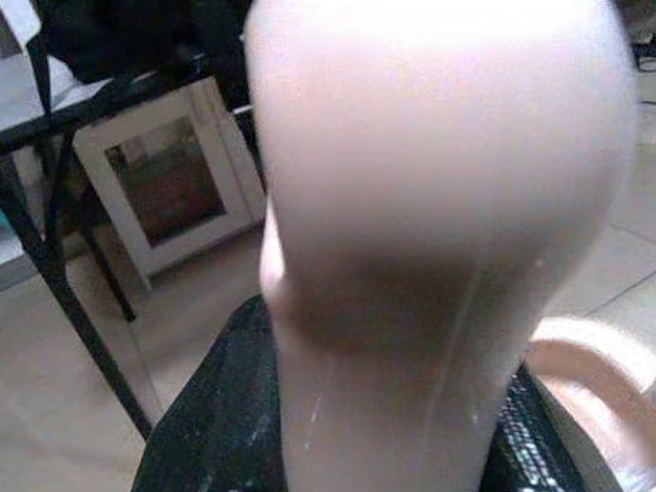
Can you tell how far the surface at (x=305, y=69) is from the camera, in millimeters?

approx. 53 millimeters

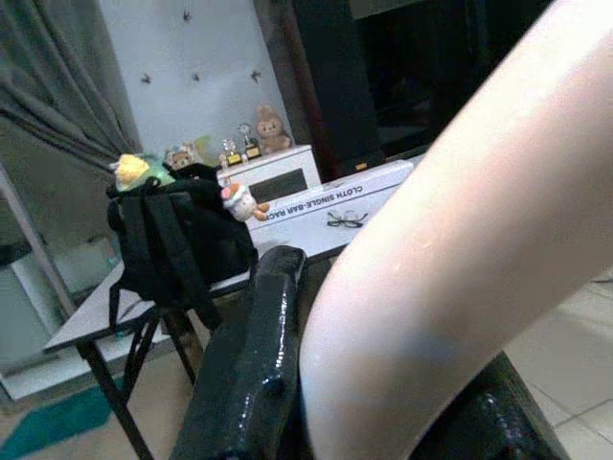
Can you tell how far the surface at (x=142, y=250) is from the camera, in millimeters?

approx. 756 millimeters

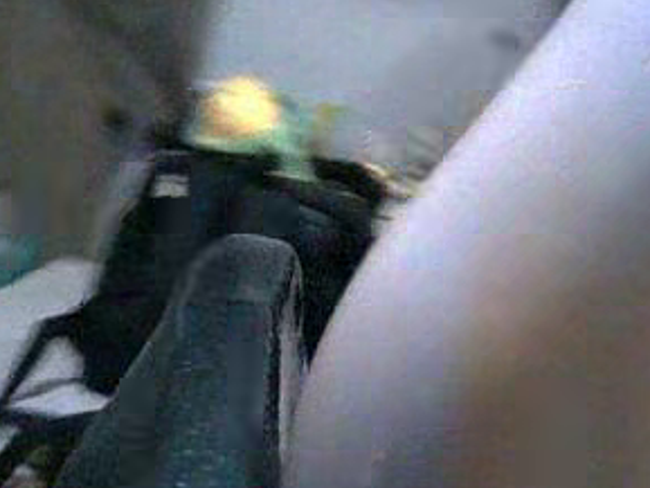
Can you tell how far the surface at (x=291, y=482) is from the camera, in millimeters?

approx. 66 millimeters

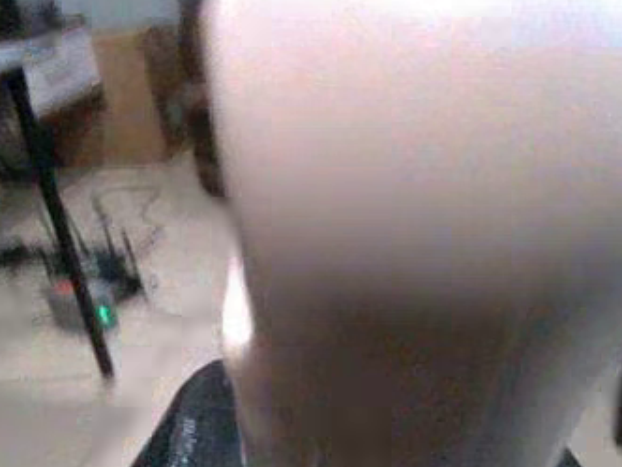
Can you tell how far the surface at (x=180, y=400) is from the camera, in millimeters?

approx. 75 millimeters

